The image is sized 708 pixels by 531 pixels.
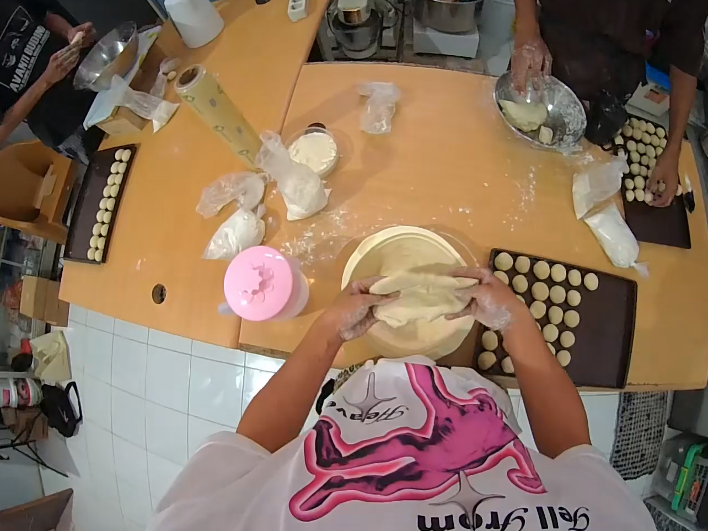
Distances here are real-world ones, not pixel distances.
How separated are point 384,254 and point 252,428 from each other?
1.299ft

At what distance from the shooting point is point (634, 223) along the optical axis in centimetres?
56.9

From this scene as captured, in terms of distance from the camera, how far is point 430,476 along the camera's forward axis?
235 mm

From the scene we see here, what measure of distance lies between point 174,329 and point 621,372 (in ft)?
3.352

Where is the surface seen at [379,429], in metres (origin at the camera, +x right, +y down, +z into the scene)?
(0.025, 0.160, 0.304)

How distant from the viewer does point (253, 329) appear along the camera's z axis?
65.1 centimetres

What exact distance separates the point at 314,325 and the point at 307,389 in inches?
3.68

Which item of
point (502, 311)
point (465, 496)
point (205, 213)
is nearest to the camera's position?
point (465, 496)

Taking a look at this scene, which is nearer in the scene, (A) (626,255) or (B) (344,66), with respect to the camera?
(A) (626,255)

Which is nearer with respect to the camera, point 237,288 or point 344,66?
point 237,288

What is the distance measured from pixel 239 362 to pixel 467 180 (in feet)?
3.935

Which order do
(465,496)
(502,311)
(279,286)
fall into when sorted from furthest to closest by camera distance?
(279,286), (502,311), (465,496)

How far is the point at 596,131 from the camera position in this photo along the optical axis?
58.7cm

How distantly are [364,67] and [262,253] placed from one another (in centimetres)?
54.8

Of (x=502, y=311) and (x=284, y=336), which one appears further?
(x=284, y=336)

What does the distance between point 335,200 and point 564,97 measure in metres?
0.606

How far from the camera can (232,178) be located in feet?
2.338

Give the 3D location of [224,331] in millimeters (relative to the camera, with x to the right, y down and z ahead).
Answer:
(-275, 136, 670)

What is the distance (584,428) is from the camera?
317 mm

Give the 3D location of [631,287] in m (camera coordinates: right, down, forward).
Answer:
(0.598, 0.039, 0.550)

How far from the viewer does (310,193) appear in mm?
627

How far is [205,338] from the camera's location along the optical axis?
0.679 m

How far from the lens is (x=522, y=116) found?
0.634 metres
